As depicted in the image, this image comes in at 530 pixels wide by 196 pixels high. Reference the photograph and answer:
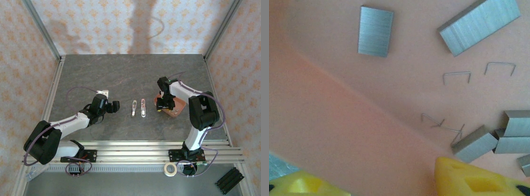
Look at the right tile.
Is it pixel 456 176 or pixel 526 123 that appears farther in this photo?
pixel 526 123

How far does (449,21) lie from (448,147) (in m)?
0.073

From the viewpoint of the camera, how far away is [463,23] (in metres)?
0.071

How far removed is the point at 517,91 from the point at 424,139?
0.178 ft

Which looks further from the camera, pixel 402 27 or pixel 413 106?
pixel 413 106

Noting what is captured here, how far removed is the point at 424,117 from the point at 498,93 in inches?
1.51

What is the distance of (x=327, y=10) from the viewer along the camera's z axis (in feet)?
0.244

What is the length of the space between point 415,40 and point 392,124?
4.5cm

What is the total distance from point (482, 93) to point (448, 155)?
4.6 centimetres

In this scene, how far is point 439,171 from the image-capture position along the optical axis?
0.275ft

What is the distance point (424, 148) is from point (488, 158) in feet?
0.143

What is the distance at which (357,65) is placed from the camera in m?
0.086

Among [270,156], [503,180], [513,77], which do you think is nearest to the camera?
[503,180]

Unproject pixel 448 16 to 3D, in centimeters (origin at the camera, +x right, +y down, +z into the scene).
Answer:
(2.0, -3.3, 7.5)

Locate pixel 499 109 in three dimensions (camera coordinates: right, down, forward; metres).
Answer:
(0.052, 0.006, 0.097)

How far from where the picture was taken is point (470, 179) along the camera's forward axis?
0.235 feet

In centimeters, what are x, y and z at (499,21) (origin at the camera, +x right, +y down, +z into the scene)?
(3.8, -2.9, 7.0)

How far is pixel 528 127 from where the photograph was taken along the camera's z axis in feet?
0.324

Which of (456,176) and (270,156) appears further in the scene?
(270,156)

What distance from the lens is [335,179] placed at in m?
0.062

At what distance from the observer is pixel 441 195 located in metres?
0.083

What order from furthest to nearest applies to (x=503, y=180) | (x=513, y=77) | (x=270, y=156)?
(x=270, y=156) > (x=513, y=77) > (x=503, y=180)

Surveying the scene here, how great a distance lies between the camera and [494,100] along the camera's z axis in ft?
0.309
